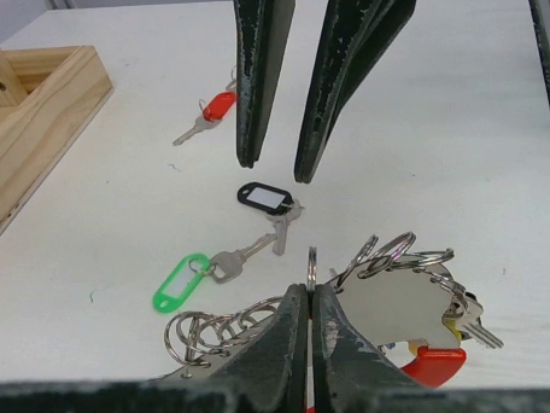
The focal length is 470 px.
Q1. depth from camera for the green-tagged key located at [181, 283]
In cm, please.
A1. 31.4 cm

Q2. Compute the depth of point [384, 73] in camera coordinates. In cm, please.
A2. 46.8 cm

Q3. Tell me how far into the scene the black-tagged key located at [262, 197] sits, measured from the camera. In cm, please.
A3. 35.8 cm

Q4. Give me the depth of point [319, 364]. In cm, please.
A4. 8.4 cm

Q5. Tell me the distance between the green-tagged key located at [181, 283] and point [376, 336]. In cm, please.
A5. 18.9 cm

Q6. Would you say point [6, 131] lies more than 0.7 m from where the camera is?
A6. nope

